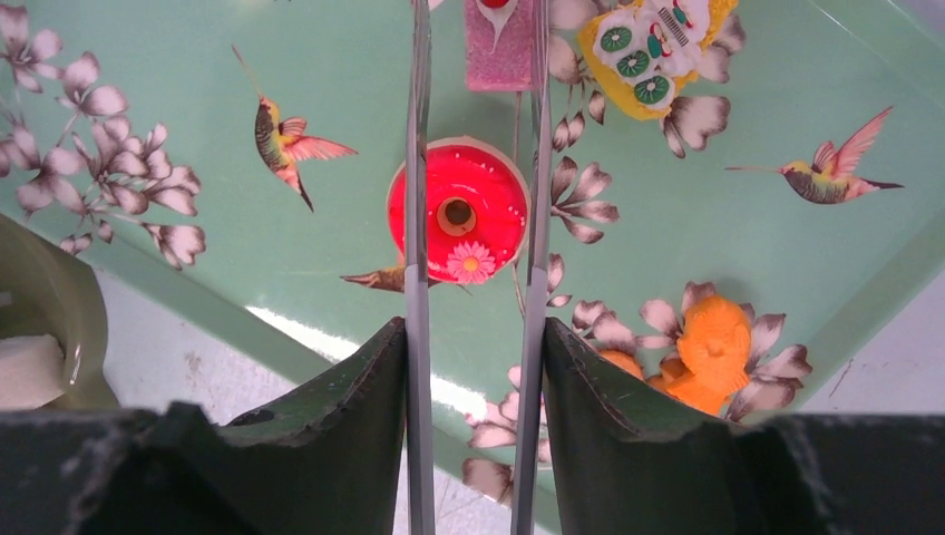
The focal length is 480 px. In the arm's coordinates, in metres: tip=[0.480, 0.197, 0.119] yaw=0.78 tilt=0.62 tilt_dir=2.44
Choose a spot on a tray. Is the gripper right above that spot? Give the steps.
Tray: at (254, 264)
Going straight down, the gripper lands at: (486, 267)
Offset right in the image ≈ -0.128 m
Offset up in the image ≈ -0.008 m
Image right, in the arm's axes = (cos(yaw), sin(yaw)) = (cos(0.78), sin(0.78)) = (0.711, 0.703)
Image up, in the arm's axes = (-sin(yaw), cos(yaw)) = (-0.703, 0.711)
Move = offset right × image right + offset up × image up = -0.128 × (0.711, 0.703) + (-0.008) × (-0.703, 0.711) = (-0.085, -0.096) m
Target = tip + move = (0.480, 0.197) + (-0.085, -0.096) = (0.395, 0.101) m
Length of the move = √((-0.085)² + (-0.096)²) = 0.128 m
Lined up (within 0.02 m)? 0.128 ≥ 0.02, so no
